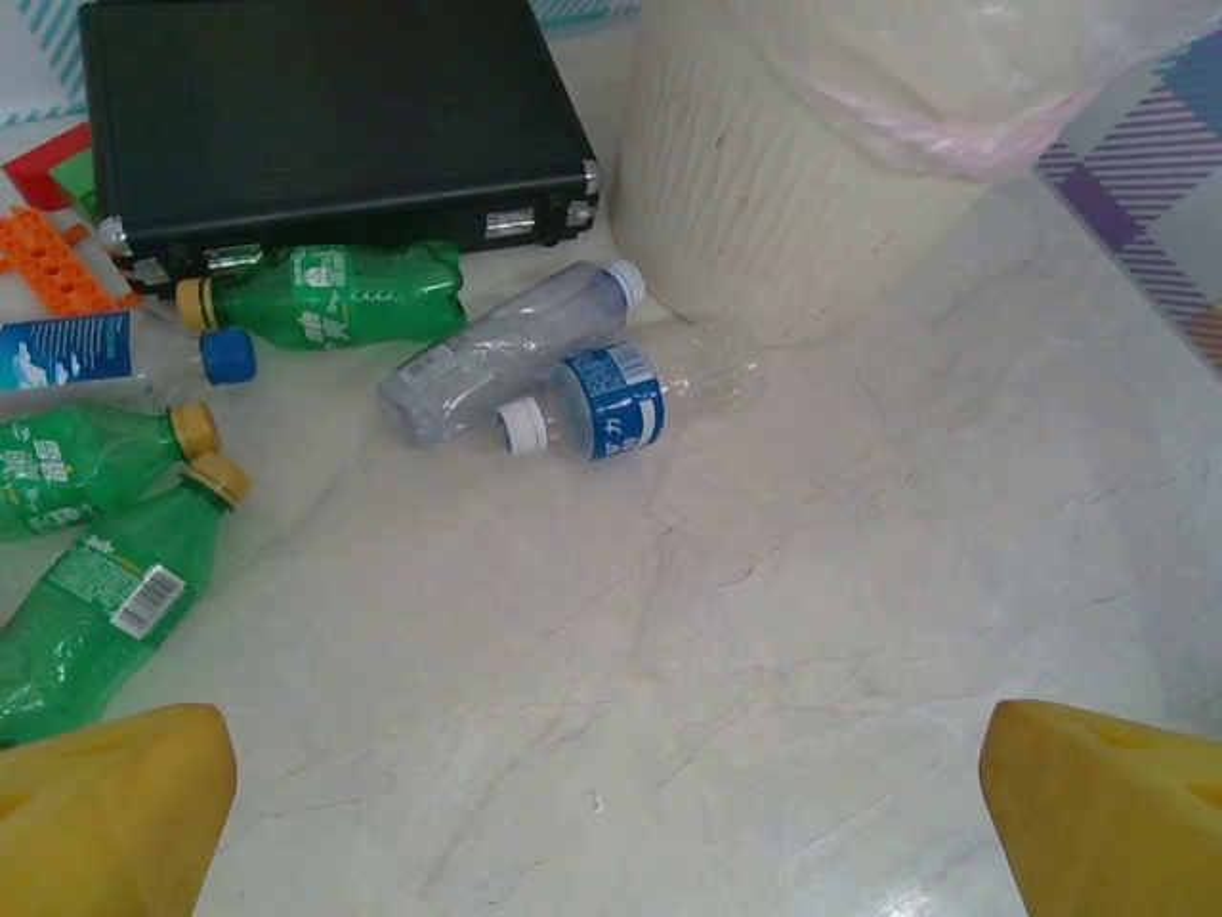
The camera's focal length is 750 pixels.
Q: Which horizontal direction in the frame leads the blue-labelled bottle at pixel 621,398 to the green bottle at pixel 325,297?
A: left
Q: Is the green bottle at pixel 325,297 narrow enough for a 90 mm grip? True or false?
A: true
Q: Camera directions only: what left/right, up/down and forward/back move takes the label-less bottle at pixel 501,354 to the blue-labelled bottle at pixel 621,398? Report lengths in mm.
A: right by 69 mm, down by 27 mm, back by 14 mm
